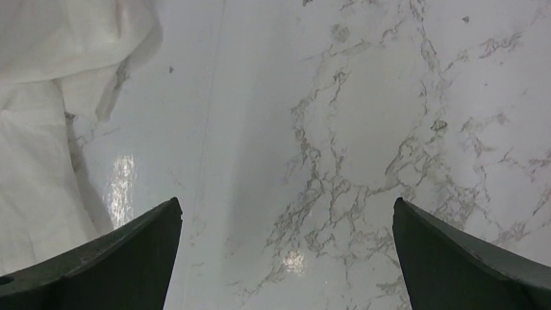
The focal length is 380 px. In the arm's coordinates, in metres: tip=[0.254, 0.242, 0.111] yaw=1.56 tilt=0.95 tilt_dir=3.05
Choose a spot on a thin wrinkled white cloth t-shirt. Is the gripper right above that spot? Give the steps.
Thin wrinkled white cloth t-shirt: pixel (66, 16)
Going straight down, the gripper lands at: (269, 201)
Offset right in the picture ≈ -0.127 m
Offset up in the picture ≈ 0.116 m
Picture right, in the arm's axes = (cos(yaw), sin(yaw)) = (cos(1.56), sin(1.56)) = (0.011, 1.000)
Picture up, in the arm's axes = (-sin(yaw), cos(yaw)) = (-1.000, 0.011)
Move = offset right · picture right + offset up · picture up = -0.127 · (0.011, 1.000) + 0.116 · (-1.000, 0.011) = (-0.117, -0.126) m
New position = tip + move = (0.254, 0.242) + (-0.117, -0.126) = (0.137, 0.116) m
Length of the move = √((-0.117)² + (-0.126)²) = 0.172 m
Lined up (within 0.02 m)? 0.172 ≥ 0.02, so no
